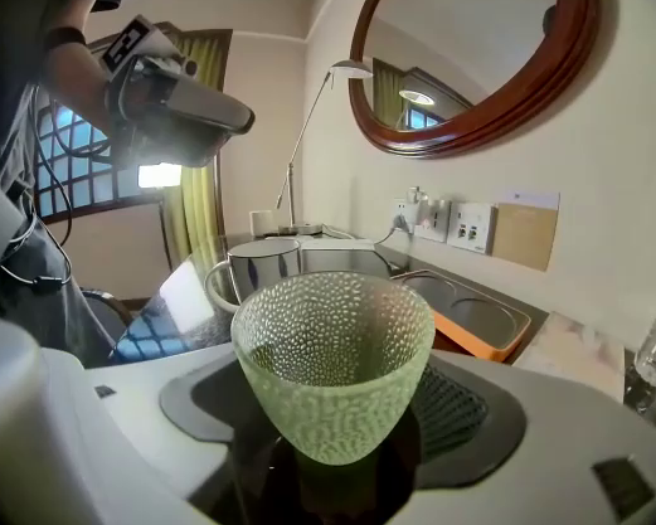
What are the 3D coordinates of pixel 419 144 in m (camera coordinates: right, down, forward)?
(0.206, -0.266, 0.352)

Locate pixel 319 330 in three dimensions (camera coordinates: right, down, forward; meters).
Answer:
(-0.005, 0.038, 0.102)

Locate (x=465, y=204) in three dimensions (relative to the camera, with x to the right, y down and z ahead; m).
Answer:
(0.264, -0.109, 0.303)

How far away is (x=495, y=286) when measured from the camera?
27.1 cm

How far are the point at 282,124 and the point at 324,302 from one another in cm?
152.0

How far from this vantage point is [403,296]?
0.087m

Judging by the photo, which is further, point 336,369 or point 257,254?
point 257,254

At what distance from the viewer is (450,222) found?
0.341 meters

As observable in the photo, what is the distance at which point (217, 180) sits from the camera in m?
1.113

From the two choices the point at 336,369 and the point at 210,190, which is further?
the point at 210,190

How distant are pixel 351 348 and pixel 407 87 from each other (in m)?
0.598

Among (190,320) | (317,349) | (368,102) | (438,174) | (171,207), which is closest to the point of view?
(317,349)

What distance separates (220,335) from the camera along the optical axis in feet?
0.635

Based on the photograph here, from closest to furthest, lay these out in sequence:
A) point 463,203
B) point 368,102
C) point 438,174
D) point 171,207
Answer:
point 463,203
point 438,174
point 368,102
point 171,207

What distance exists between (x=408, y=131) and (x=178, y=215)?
58.32 inches

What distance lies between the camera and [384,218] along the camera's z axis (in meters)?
0.553

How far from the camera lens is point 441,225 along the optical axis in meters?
0.363

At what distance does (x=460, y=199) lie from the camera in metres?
0.314

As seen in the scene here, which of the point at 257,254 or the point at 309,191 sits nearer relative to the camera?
the point at 257,254

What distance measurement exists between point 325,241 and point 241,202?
952 millimetres

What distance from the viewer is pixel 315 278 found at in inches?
3.95

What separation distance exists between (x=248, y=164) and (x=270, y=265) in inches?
52.30

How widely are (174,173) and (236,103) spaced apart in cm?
142.7
